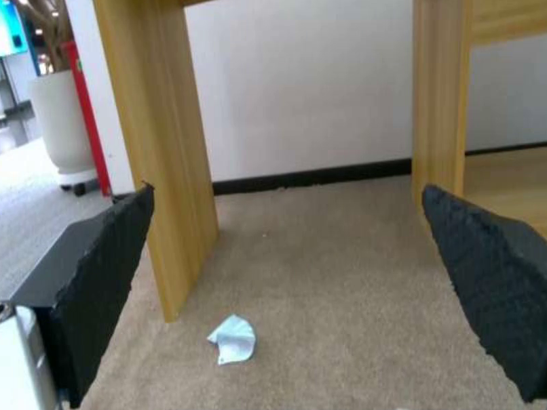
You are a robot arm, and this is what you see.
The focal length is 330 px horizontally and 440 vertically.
**In this picture, how far from the camera is pixel x=58, y=20? Use a full sentence.**
The depth of pixel x=58, y=20 is 5.4 feet.

**What's the depth of pixel x=295, y=131 in this frame? Use a full sentence.**
The picture puts pixel x=295, y=131 at a depth of 4.2 feet.

**Checking: how far is pixel x=22, y=156 from my camera right now? Use a full sentence.**
The picture puts pixel x=22, y=156 at a depth of 9.5 feet.

